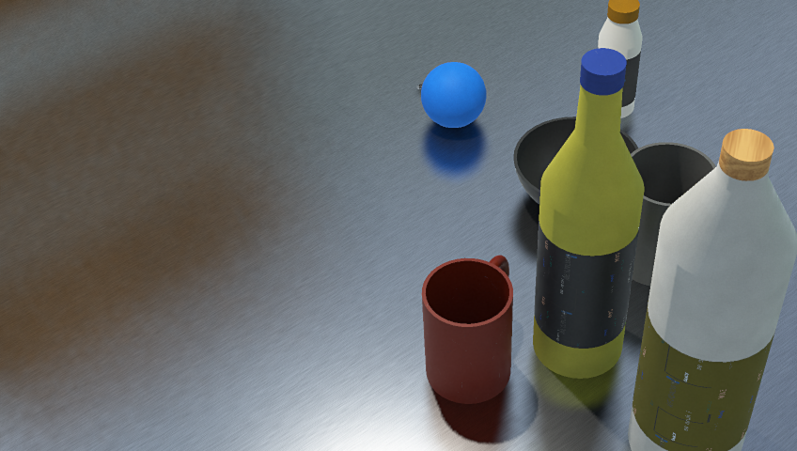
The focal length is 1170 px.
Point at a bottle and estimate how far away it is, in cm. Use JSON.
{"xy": [587, 231], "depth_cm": 84.8}
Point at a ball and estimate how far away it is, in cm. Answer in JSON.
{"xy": [453, 95], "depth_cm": 115.6}
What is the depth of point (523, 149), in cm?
111.8
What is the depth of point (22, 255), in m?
1.106
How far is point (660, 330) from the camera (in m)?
0.800
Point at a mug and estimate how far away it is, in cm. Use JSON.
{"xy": [474, 348], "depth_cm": 90.8}
